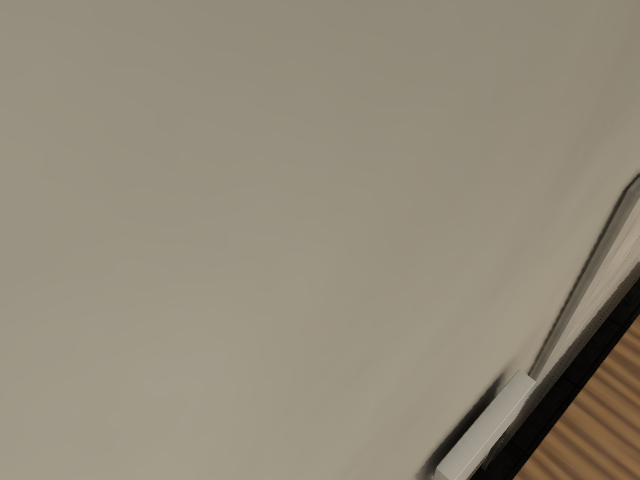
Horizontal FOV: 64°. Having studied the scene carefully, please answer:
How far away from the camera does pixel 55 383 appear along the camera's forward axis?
163mm

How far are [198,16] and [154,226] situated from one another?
0.063 m

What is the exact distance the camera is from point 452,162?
285 mm

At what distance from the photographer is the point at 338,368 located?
1.096 feet

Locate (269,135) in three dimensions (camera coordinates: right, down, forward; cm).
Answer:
(-1.7, -3.5, 17.0)

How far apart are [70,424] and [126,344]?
0.035m

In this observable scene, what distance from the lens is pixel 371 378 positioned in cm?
39.7

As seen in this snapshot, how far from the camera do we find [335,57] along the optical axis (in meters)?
0.172

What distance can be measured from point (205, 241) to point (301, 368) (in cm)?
14.0

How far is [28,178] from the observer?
0.120 m

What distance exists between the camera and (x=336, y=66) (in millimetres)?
175

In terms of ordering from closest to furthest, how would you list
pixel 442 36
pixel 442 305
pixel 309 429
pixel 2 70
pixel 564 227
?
pixel 2 70 → pixel 442 36 → pixel 309 429 → pixel 442 305 → pixel 564 227

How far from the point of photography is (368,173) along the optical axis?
0.228 m

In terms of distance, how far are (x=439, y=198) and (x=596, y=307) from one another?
1385 mm

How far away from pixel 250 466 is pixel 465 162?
0.229 m

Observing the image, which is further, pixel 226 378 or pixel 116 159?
pixel 226 378

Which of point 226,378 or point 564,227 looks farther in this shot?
point 564,227

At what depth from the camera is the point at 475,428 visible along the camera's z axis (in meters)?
0.878

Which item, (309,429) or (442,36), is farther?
(309,429)

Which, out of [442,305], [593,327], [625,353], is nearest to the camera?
[442,305]

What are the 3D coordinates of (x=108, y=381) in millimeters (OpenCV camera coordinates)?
(-75, 50, 180)

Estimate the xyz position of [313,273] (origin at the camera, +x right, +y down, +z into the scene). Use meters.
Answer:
(-0.003, 0.016, 0.242)

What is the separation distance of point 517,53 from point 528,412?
2.050 meters
